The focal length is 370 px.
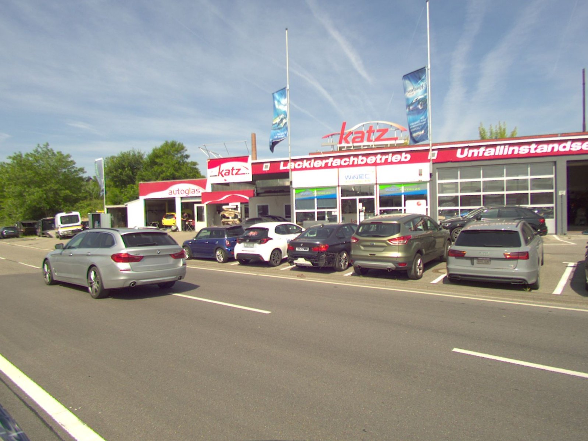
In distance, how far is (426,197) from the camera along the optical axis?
826 inches

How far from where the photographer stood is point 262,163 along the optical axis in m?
21.9

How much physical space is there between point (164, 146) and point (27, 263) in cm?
3343

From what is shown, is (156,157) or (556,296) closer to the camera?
(556,296)

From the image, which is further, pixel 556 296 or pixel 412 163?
pixel 412 163

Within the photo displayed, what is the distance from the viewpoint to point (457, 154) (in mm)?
19054

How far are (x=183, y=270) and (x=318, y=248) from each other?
5030 millimetres

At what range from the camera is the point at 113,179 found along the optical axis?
47651 mm

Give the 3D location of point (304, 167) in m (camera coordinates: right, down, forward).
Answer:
(0.58, -2.95, 21.18)

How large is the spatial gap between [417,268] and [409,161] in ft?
37.0

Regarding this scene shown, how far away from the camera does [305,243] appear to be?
11.3 meters

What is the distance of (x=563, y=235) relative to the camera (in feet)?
58.9

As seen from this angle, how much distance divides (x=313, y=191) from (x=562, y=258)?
12365mm

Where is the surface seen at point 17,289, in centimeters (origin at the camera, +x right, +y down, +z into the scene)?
(-666, 162, 854)

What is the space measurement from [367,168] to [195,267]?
591 inches

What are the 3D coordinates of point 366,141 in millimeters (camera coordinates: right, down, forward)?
(5113, -5452, 26282)

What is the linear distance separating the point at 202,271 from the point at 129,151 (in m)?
48.3

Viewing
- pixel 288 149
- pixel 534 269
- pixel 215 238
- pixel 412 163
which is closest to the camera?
pixel 534 269

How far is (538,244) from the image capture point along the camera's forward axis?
8428 mm

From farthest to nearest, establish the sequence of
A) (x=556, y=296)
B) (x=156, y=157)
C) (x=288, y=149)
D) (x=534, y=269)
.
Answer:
(x=156, y=157)
(x=288, y=149)
(x=534, y=269)
(x=556, y=296)

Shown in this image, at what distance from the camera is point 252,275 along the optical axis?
36.1ft

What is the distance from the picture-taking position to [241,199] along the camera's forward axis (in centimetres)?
3094

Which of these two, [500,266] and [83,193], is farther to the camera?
[83,193]
